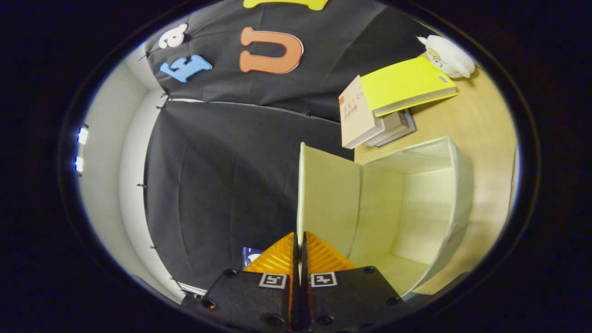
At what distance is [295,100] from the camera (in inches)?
27.69

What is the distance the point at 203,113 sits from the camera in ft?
2.392

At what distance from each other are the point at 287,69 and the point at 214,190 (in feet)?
2.741

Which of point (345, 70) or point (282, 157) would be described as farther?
point (282, 157)

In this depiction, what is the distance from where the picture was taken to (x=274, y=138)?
0.819m

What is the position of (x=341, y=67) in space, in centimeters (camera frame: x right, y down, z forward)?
(15.8, -46.0, 42.3)

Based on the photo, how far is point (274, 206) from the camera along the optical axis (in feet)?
2.815

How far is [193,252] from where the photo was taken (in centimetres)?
67.5

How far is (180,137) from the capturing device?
2.404 feet

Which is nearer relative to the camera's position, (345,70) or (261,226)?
(345,70)

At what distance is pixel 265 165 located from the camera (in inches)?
32.75

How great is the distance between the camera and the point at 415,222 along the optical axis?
252 mm

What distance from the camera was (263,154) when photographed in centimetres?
82.0

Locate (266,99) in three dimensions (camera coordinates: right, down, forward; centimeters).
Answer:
(-18.6, -44.9, 72.0)

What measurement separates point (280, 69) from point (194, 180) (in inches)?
33.50

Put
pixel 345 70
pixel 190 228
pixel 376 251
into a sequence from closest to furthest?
1. pixel 376 251
2. pixel 345 70
3. pixel 190 228

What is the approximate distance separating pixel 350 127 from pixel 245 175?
643 millimetres

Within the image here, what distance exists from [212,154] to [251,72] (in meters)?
0.578

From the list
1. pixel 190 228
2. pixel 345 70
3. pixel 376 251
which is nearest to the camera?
pixel 376 251

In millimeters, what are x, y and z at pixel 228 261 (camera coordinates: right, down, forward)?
(-491, 710, 745)

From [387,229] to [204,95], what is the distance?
3.687 ft

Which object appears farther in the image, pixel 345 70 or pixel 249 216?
pixel 249 216

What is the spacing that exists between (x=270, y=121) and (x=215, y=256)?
3.555 ft
